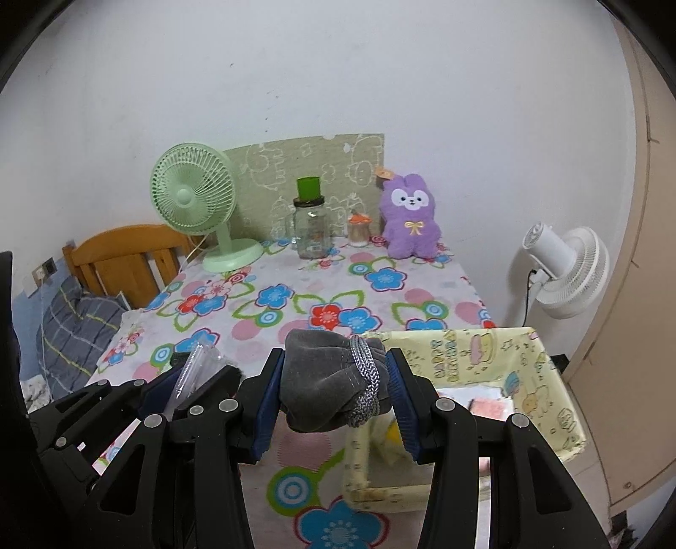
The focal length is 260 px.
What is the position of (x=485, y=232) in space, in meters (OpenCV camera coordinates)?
(0.446, -0.172, 0.674)

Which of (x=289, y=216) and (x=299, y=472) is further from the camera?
(x=289, y=216)

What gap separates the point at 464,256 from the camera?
724 millimetres

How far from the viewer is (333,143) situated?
589 millimetres

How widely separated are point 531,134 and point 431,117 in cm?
32.4

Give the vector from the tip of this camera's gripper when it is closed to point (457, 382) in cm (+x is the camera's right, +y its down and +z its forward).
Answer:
(13.8, 7.0, 13.3)

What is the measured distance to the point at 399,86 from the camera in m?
0.487

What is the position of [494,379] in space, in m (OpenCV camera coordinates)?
(0.191, 0.108, 0.258)

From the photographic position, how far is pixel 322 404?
99 millimetres

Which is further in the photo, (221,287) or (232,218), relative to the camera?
(232,218)

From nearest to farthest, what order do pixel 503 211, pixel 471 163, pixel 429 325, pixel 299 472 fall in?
pixel 299 472 < pixel 429 325 < pixel 471 163 < pixel 503 211

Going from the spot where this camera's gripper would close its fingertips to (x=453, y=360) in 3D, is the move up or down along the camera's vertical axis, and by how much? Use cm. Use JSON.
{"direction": "down", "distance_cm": 3.8}

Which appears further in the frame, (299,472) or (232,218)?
(232,218)

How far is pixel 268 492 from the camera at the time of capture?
194 mm

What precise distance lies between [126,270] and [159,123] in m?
0.588

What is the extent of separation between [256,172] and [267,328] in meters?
0.457

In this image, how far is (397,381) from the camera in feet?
0.314

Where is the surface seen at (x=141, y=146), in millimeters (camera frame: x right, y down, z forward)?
(-632, -464, 570)

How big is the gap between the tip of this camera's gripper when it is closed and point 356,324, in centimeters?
27.7

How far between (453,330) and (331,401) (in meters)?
0.177

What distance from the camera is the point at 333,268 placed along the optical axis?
1.841 ft

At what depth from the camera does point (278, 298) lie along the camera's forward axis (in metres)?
0.480

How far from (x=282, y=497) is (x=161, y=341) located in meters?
0.351

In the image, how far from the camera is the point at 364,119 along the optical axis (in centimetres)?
54.8

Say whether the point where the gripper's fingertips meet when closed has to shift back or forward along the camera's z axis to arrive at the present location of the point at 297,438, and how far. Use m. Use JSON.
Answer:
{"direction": "forward", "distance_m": 0.121}

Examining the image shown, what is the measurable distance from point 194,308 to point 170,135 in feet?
1.807

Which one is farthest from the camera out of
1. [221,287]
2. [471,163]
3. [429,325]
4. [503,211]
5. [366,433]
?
[503,211]
